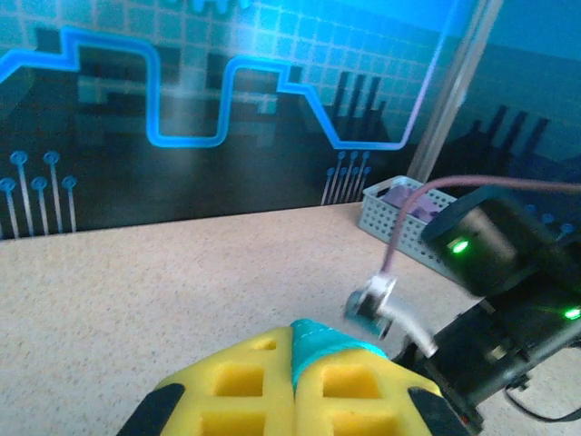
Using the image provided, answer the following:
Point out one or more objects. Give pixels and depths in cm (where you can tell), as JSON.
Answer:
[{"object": "basket", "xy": [418, 244]}, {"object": "stitched teal hem", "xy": [329, 343], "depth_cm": 7.8}]

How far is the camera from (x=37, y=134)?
0.470 m

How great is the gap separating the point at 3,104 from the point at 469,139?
86.1 centimetres

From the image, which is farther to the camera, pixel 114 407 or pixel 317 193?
pixel 317 193

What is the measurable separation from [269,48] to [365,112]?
0.266 m

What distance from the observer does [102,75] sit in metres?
0.474

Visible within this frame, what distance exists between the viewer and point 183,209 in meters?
0.641

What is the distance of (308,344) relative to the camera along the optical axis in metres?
0.078

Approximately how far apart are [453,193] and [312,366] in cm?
88.9

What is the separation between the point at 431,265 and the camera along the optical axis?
0.678 metres

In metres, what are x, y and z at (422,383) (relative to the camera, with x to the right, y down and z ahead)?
(0.024, 0.031, 0.065)

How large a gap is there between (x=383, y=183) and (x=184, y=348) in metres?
0.562

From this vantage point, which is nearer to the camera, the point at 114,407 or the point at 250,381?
the point at 250,381

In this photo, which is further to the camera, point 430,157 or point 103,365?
point 430,157

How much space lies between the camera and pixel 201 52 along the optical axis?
0.525 m

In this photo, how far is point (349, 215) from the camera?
31.81 inches

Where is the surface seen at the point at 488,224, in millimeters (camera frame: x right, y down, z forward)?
(134, 5, 237)

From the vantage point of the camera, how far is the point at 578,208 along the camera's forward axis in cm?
65.1
